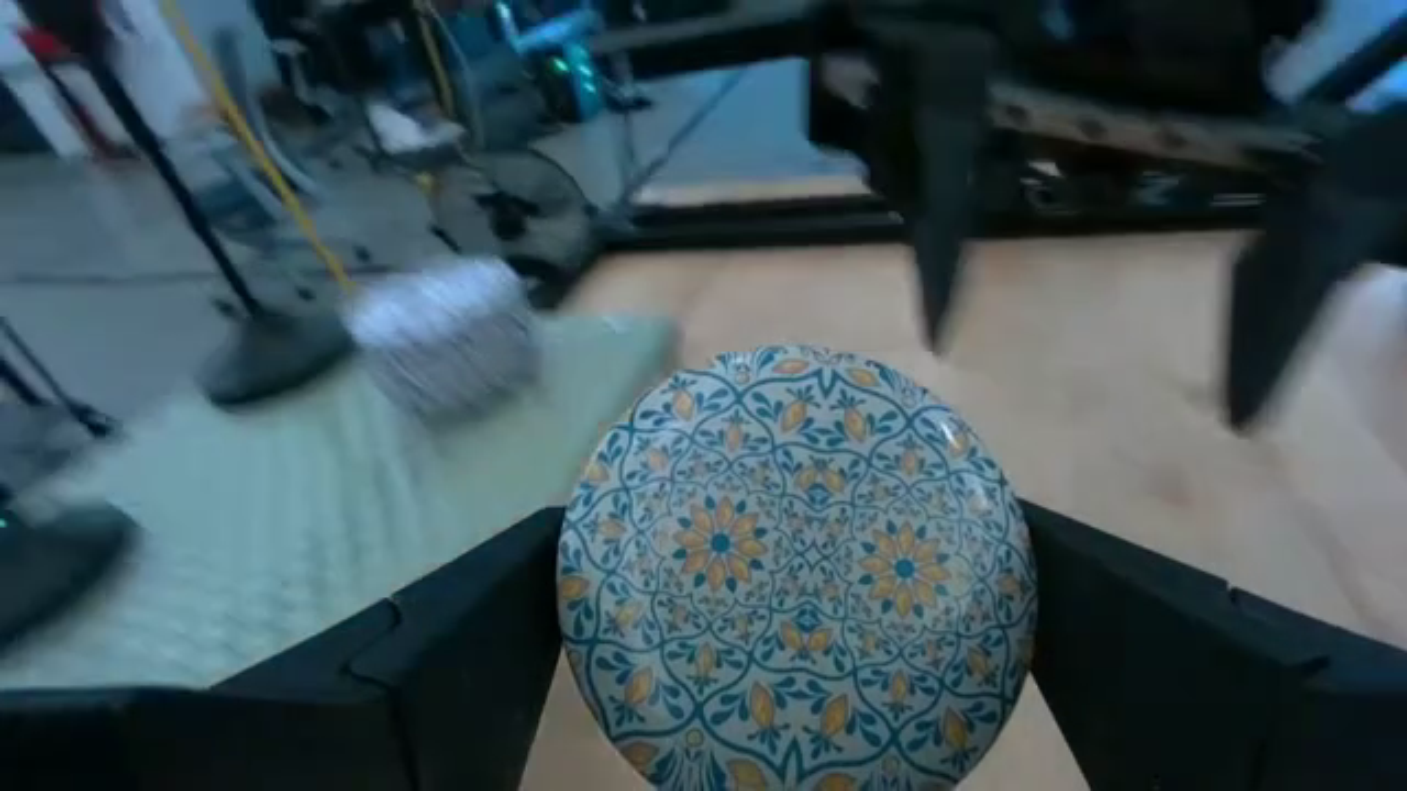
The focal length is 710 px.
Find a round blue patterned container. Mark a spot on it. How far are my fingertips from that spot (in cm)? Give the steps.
Where the fingertips would meet: at (775, 527), depth ≈ 11.0 cm
Round blue patterned container: at (799, 570), depth ≈ 8.5 cm
Ahead = object depth - fingertip depth = 8.5 - 11.0 = -2.5 cm
Right of the fingertips ≈ 0.1 cm
Down from the fingertips ≈ 0.1 cm
Straight-line distance = √(ahead² + right² + down²) = √((-2.5)² + 0.1² + 0.1²) = 2.5 cm
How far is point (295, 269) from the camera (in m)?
3.17
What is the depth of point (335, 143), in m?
4.37
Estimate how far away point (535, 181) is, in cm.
239.6
